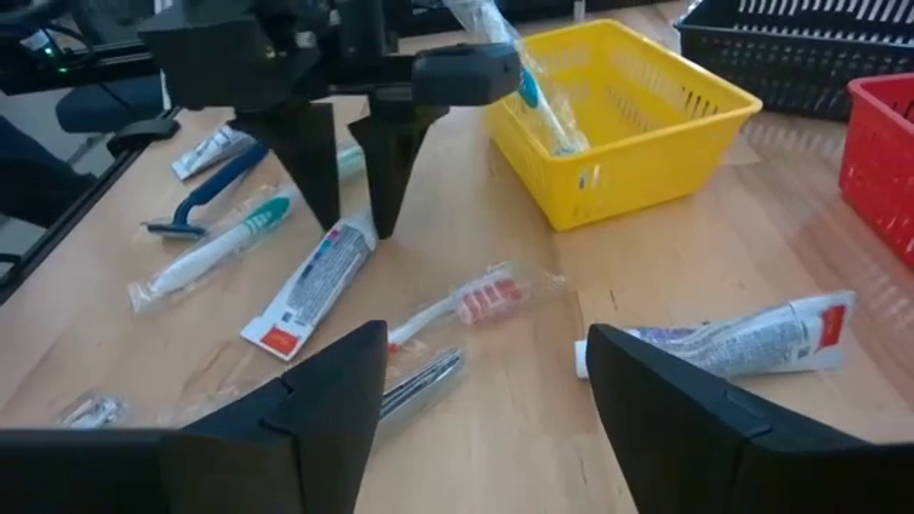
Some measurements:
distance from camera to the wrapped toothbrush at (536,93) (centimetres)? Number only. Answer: 28.7
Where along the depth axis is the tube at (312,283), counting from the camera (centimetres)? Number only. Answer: 24.4
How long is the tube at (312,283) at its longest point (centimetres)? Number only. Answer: 8.5
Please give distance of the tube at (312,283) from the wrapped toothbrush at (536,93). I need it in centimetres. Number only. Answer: 17.6
